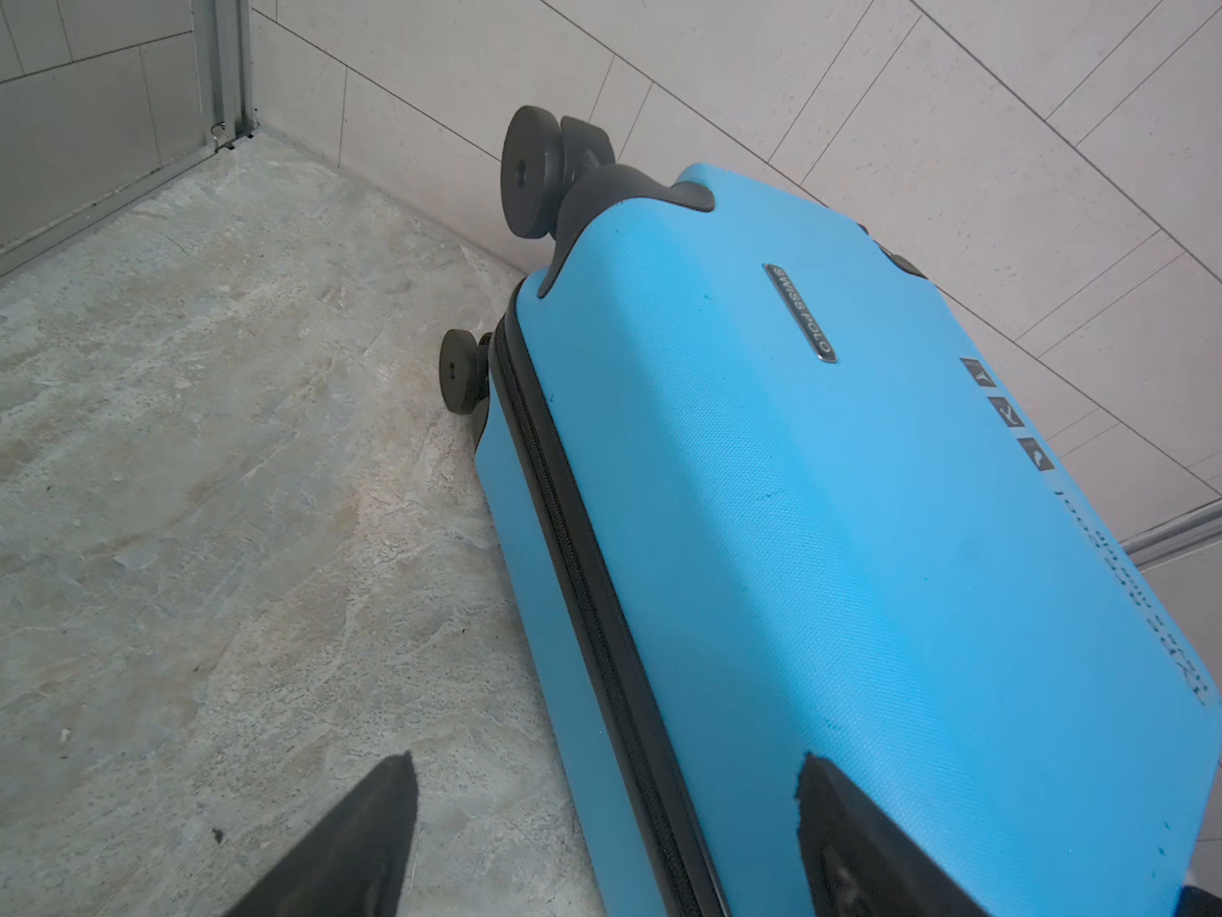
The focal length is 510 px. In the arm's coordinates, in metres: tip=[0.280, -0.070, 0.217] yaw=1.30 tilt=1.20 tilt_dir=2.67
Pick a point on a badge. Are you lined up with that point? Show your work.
Badge: at (800, 314)
Where the gripper would land if lowered vertically: (396, 878)
Offset right in the picture ~ 0.083 m
Offset up in the picture ~ 0.165 m
Picture right, in the arm's axes = (cos(yaw), sin(yaw)) = (cos(1.30), sin(1.30)) = (0.267, 0.964)
Picture up, in the arm's axes = (-sin(yaw), cos(yaw)) = (-0.964, 0.267)
Move = offset right * picture right + offset up * picture up = 0.083 * (0.267, 0.964) + 0.165 * (-0.964, 0.267) = (-0.137, 0.124) m
Target = tip + move = (0.280, -0.070) + (-0.137, 0.124) = (0.143, 0.054) m
Distance to move = sqrt((-0.137)**2 + 0.124**2) = 0.185 m
Lined up (within 0.02 m)? 0.185 >= 0.02, so no
